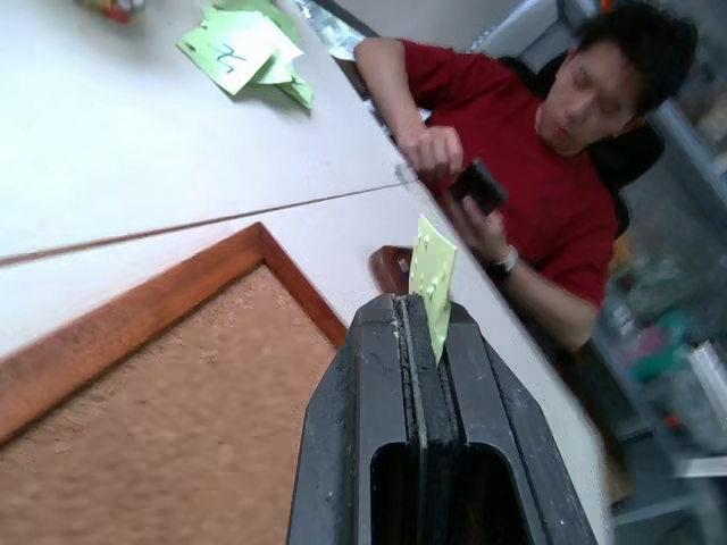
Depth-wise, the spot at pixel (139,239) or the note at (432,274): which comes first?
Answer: the note at (432,274)
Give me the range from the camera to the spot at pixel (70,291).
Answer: 16.0 centimetres
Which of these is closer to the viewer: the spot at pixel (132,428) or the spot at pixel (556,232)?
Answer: the spot at pixel (132,428)
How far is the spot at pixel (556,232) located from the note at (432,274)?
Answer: 84.2 centimetres
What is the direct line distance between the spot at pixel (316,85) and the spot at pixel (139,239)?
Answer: 36.0 centimetres
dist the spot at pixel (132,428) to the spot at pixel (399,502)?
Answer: 12.5 centimetres
